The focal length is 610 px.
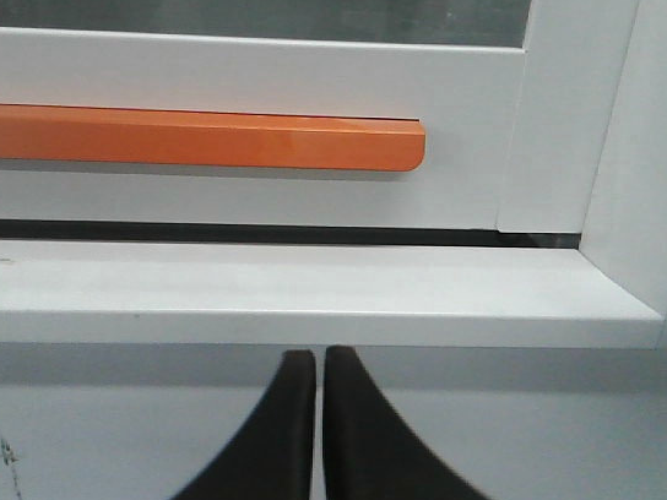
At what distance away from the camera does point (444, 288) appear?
343mm

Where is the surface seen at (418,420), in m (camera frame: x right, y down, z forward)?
(0.043, 0.088, 0.316)

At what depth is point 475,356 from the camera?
0.323m

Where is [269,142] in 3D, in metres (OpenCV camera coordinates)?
(-0.034, -0.057, 0.322)

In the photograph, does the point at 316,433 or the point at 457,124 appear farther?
the point at 457,124

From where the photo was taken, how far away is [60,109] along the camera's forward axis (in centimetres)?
31.7

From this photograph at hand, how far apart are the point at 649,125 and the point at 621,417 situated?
15.8 centimetres

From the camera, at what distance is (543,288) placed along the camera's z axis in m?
0.341

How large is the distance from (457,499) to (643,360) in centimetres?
30.0

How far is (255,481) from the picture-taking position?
0.074 meters

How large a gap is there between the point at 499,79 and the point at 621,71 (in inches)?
2.53

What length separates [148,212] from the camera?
354 mm

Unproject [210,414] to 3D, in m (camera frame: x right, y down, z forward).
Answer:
(-0.062, 0.083, 0.309)

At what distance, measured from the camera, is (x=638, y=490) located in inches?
13.92

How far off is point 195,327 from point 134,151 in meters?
0.098

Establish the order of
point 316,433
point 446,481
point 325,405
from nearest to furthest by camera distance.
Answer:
point 446,481 < point 325,405 < point 316,433

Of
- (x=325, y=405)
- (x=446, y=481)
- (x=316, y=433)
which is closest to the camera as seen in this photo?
(x=446, y=481)

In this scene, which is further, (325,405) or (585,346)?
(585,346)

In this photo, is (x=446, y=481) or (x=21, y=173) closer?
(x=446, y=481)

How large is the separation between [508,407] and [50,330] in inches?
9.51

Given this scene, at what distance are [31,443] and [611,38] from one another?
371 millimetres

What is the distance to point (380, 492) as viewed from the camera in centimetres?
7.2

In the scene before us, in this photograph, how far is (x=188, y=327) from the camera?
313 millimetres
